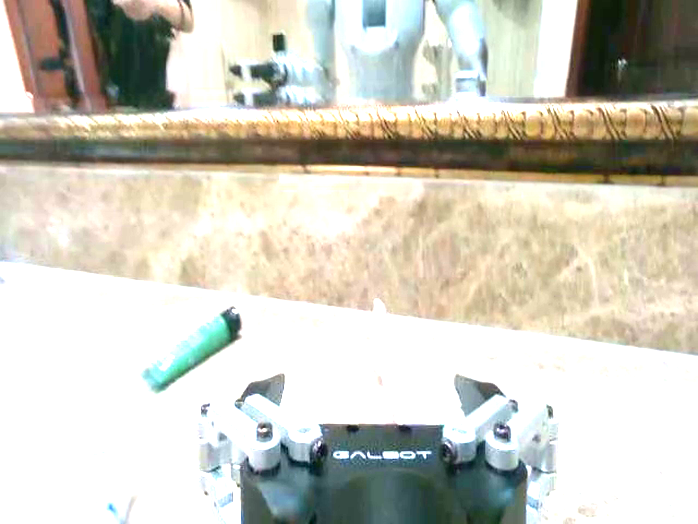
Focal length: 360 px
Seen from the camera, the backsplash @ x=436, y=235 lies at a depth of 15 inches.
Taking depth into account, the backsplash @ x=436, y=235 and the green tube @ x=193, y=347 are 10 inches apart.
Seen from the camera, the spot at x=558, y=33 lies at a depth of 58 inches.
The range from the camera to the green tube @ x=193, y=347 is 14 inches.
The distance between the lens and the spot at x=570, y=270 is 13 inches.
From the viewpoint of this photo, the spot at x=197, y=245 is 19 inches away.
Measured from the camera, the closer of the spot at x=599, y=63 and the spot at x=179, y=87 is the spot at x=599, y=63.
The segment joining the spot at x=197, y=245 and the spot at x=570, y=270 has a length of 17 inches.
